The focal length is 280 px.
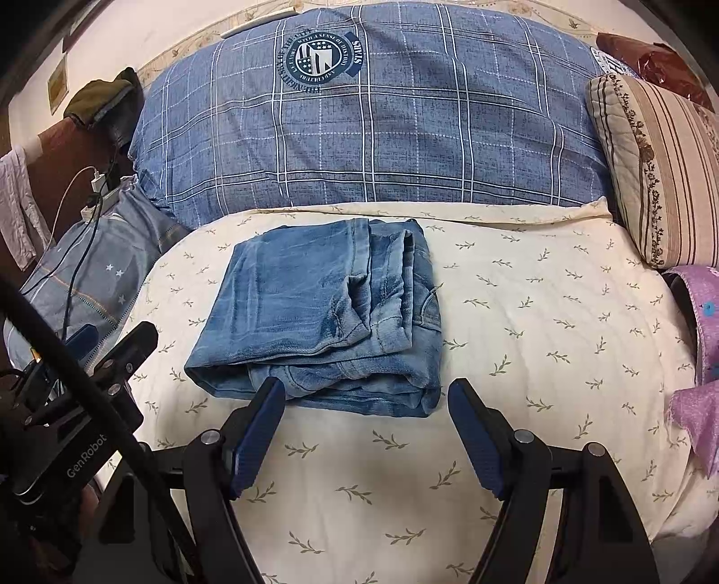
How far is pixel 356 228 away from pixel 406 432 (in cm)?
17.7

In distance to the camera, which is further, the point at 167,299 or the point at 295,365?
the point at 167,299

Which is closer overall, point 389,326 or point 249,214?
point 389,326

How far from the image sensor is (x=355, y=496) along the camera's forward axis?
157 mm

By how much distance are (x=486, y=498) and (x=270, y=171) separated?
490mm

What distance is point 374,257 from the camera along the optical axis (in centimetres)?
22.6

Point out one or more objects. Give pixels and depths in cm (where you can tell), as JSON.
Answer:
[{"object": "leaf-print sheet", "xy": [517, 315], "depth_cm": 24.5}, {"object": "blue plaid duvet", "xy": [405, 126], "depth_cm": 33.2}, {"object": "striped cushion", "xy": [656, 171]}]

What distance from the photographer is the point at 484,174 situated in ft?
1.117

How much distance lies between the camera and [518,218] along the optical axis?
335 mm

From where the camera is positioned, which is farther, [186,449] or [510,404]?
[510,404]

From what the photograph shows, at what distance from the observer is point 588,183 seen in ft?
0.954

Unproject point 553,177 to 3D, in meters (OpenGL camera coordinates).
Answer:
(0.282, 0.195, -0.309)

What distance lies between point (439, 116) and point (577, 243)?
26.3 centimetres

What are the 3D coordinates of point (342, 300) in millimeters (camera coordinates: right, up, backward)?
(-14, 4, -163)

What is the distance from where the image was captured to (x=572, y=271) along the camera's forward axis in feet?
0.894

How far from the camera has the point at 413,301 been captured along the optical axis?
0.204 m

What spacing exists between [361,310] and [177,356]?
0.789 ft

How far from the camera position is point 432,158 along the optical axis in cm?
34.8
